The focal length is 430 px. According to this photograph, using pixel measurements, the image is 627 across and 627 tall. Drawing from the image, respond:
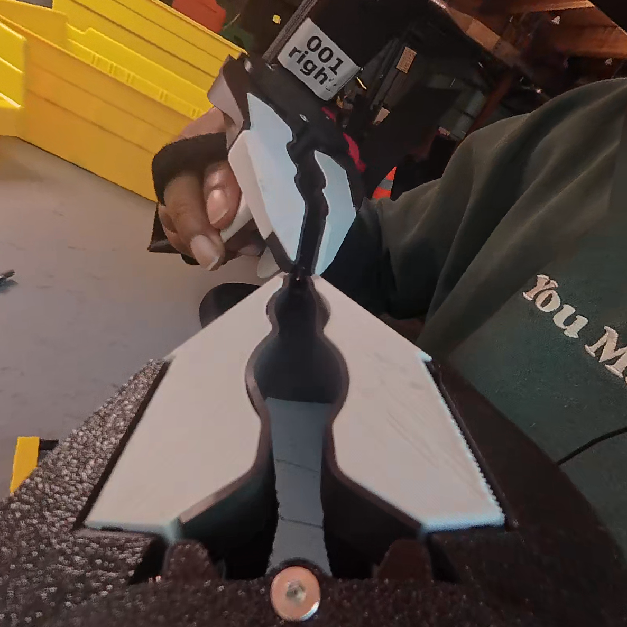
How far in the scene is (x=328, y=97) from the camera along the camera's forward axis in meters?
0.26

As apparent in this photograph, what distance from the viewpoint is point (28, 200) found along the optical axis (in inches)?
13.90

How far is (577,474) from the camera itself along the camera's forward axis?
189 mm

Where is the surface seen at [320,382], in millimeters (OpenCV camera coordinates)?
(5, 51, 310)

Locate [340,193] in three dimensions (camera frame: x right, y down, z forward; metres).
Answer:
(0.013, -0.056, 0.201)

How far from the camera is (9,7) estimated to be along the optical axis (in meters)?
0.45

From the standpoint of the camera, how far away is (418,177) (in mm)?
3672

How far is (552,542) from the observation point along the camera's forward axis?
0.201 ft

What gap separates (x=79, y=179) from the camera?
1.401ft

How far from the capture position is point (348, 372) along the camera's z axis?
0.09 metres

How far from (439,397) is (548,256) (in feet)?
0.69

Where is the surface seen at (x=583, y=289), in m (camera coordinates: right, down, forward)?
(0.140, -0.012, 0.224)

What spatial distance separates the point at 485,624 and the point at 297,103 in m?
0.24

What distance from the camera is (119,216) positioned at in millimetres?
405
